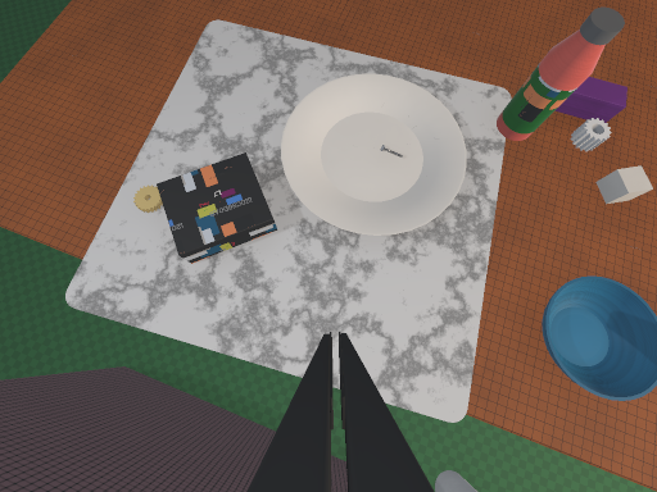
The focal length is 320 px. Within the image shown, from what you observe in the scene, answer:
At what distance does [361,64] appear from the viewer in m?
0.456

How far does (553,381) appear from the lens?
0.340m

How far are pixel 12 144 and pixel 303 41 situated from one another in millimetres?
403

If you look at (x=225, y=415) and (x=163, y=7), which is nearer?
(x=163, y=7)

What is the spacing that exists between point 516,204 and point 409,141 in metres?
0.153

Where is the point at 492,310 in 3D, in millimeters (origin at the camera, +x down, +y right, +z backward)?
(72, 182, -360)

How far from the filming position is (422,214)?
0.373m

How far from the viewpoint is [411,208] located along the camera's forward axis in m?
0.380

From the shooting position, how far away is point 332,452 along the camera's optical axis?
36.74 inches

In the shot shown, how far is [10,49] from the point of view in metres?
1.334

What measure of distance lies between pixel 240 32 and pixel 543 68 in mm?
395

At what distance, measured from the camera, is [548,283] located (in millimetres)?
370

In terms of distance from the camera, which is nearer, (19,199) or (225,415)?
(19,199)

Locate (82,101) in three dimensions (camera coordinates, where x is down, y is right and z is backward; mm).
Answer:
(-191, -326, -429)

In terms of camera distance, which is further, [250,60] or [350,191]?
[250,60]

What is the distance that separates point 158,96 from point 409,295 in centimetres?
41.5

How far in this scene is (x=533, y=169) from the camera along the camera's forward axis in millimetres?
414
